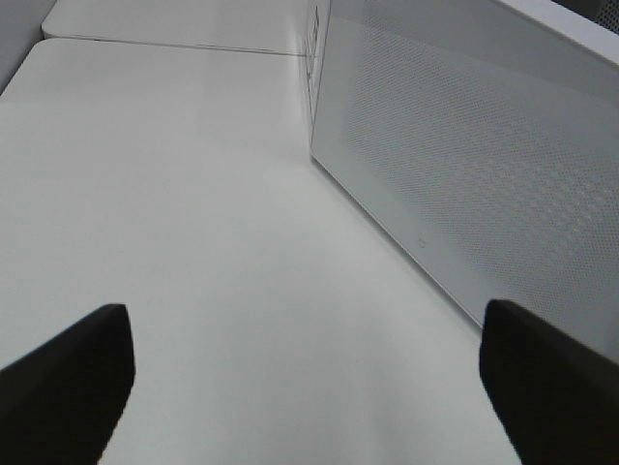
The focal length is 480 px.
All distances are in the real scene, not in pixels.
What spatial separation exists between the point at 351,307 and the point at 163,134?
30.0cm

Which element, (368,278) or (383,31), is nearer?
(383,31)

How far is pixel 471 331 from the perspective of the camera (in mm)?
414

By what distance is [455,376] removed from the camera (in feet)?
1.258

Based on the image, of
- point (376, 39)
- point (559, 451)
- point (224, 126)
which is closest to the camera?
point (559, 451)

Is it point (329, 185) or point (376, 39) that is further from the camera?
point (329, 185)

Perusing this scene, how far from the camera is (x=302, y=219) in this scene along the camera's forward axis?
48.2 centimetres

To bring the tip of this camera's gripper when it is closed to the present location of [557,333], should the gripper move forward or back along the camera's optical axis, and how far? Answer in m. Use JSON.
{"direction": "back", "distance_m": 0.023}

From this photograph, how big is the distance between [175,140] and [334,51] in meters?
0.218

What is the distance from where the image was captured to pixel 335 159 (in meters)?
0.501

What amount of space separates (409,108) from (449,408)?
0.769ft

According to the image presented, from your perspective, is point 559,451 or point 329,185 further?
point 329,185

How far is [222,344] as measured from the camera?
1.254ft

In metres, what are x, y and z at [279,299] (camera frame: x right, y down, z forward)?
(-0.025, 0.077, 0.415)

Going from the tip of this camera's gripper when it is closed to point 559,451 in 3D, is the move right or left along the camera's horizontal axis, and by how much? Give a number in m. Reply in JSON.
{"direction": "right", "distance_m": 0.047}

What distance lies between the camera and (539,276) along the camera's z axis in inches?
13.51

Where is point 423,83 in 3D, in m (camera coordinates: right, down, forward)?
(0.088, -0.097, 0.364)

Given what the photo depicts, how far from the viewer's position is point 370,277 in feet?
1.447

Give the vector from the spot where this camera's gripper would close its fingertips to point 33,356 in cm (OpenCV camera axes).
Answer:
(-5.1, -0.5, -3.1)

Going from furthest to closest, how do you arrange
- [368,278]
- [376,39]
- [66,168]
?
[66,168] → [368,278] → [376,39]

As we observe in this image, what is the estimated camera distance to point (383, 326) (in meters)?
0.408

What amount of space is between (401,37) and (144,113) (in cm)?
34.0

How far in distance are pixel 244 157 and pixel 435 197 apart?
0.232m

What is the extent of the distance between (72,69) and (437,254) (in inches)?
20.21

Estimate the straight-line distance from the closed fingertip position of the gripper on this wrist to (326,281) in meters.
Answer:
0.315

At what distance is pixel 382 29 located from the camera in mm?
376

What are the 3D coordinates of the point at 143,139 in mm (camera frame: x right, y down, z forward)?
(-186, -82, 543)
